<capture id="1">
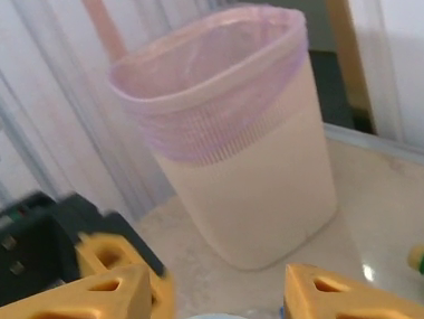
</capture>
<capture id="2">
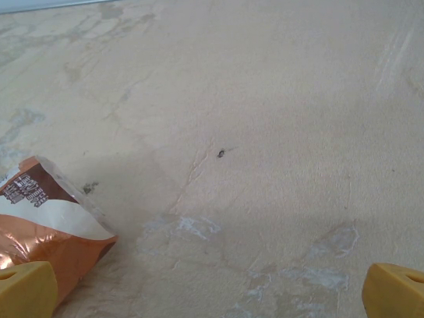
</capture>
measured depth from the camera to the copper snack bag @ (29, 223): 11 centimeters
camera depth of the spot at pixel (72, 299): 15 centimeters
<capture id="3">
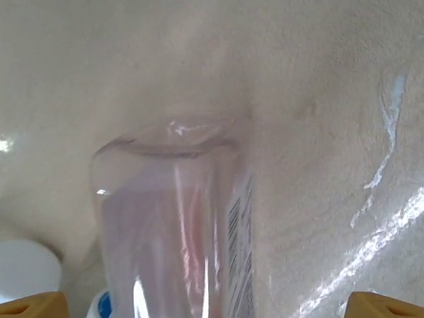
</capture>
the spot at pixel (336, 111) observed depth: 15 centimeters
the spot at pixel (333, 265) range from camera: 17 centimeters
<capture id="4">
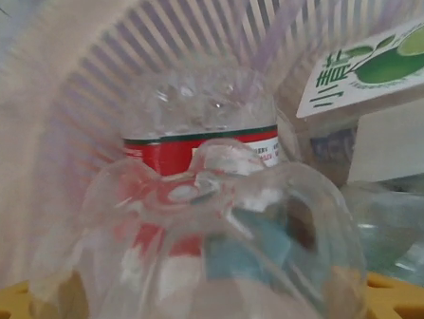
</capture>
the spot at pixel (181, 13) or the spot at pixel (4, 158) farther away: the spot at pixel (181, 13)
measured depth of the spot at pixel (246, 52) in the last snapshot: 17 centimeters
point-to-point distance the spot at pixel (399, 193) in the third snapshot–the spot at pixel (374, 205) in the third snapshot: 1 centimeter
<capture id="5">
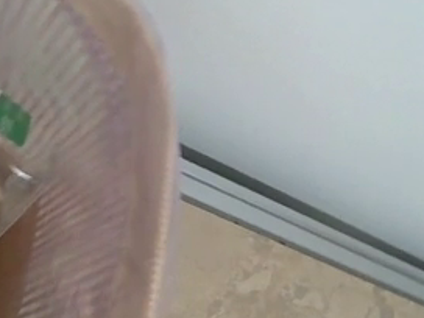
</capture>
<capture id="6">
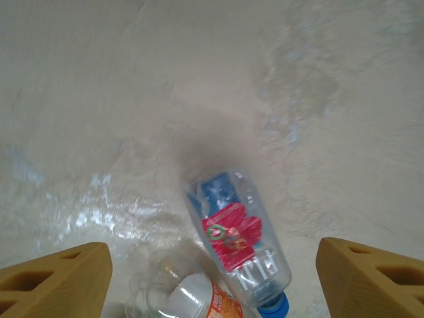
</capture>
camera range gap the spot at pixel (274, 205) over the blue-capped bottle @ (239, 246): 7 centimeters
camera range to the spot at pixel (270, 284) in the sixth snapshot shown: 20 centimeters
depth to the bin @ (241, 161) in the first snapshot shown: 53 centimeters
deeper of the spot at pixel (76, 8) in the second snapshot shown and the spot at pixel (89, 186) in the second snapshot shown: the spot at pixel (76, 8) in the second snapshot shown
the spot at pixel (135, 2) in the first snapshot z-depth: 79 centimeters
